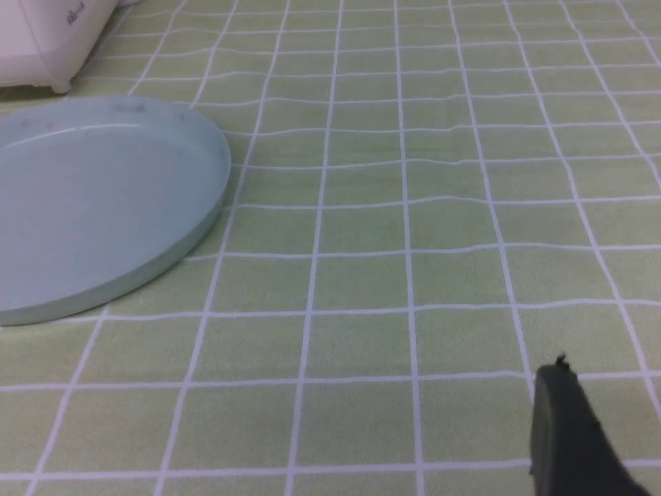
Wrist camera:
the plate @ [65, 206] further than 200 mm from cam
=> Yes
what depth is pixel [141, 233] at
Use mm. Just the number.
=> 347
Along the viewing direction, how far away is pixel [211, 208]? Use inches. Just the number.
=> 13.3
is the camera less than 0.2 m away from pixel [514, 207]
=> No
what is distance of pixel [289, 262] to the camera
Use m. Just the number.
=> 0.321
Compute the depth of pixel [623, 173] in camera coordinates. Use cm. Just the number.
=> 34.4
